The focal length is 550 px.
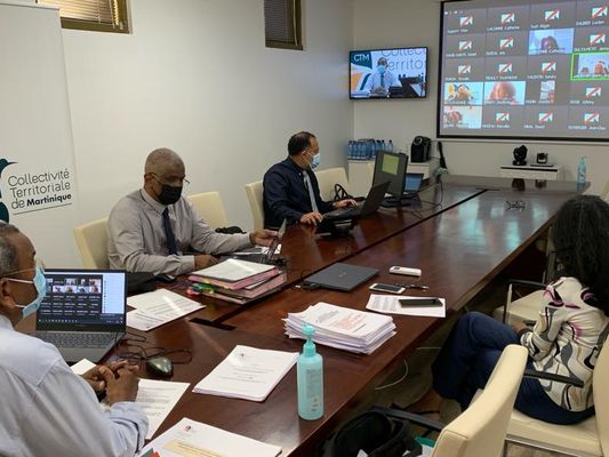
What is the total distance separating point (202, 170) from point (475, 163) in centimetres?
312

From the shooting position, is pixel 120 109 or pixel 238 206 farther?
pixel 238 206

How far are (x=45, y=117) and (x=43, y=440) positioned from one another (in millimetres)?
2423

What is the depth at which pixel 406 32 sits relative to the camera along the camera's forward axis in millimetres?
6244

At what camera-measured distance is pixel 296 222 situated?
347 cm

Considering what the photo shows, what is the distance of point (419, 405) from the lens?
262 centimetres

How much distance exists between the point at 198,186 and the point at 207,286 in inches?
107

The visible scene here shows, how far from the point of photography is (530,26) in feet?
18.1

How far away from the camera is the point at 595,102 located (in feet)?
17.6

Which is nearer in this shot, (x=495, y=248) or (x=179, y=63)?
(x=495, y=248)

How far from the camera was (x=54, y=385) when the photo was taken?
104cm

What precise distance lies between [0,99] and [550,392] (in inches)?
111

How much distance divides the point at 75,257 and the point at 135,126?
4.04ft

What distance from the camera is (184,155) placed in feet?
15.0

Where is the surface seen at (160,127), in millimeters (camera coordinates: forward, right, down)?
(4320, -1121, -788)

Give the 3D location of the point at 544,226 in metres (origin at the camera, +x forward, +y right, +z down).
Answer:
(3.27, 1.44, -0.01)

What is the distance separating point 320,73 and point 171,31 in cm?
220

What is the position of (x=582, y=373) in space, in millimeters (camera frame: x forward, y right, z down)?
(1778, 904, 471)

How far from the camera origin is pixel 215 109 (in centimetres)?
480

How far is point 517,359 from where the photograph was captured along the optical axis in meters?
1.24

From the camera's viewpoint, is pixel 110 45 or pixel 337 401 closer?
pixel 337 401

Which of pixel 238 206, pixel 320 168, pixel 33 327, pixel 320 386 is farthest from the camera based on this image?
pixel 320 168

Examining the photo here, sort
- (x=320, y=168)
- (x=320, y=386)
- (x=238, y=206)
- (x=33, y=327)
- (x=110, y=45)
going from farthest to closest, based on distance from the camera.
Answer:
(x=320, y=168)
(x=238, y=206)
(x=110, y=45)
(x=33, y=327)
(x=320, y=386)
